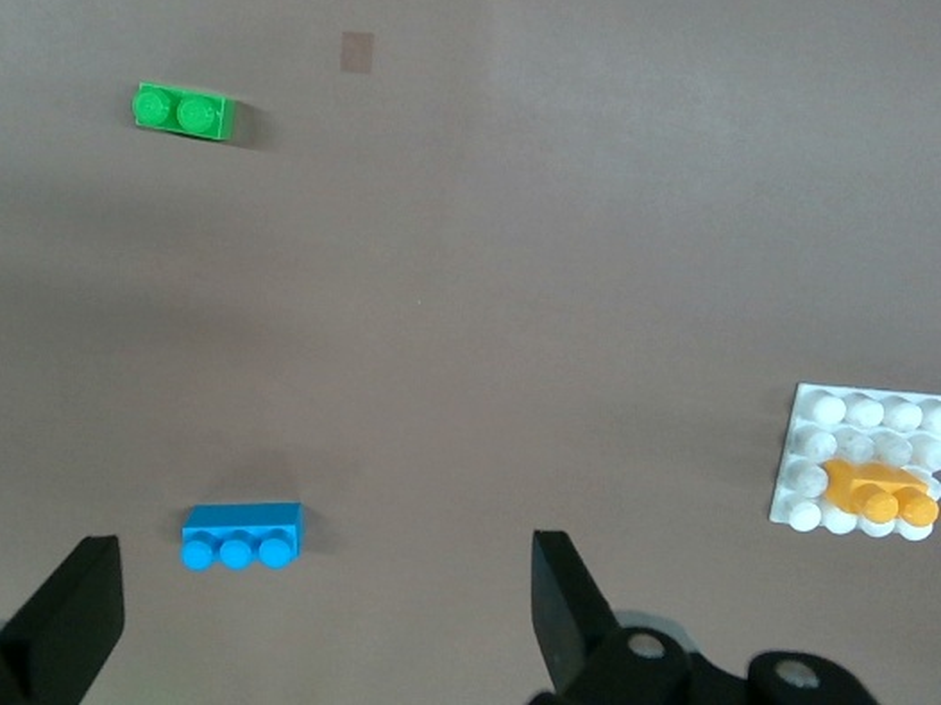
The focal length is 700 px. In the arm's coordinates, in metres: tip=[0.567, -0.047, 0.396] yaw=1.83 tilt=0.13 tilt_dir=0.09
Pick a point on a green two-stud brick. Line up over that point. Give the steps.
Green two-stud brick: at (163, 106)
Going straight down, the gripper lands at: (372, 251)
Offset right in the image ≈ -0.145 m
Offset up in the image ≈ 0.116 m
Image right, in the arm's axes = (cos(yaw), sin(yaw)) = (cos(1.83), sin(1.83)) = (-0.256, 0.967)
Image up, in the arm's axes = (-sin(yaw), cos(yaw)) = (-0.967, -0.256)
Move = offset right · image right + offset up · image up = -0.145 · (-0.256, 0.967) + 0.116 · (-0.967, -0.256) = (-0.075, -0.170) m
Target = tip + move = (0.567, -0.047) + (-0.075, -0.170) = (0.492, -0.217) m
Distance to move = √((-0.075)² + (-0.170)²) = 0.186 m
Lined up already (within 0.02 m)? 0.186 ≥ 0.02, so no
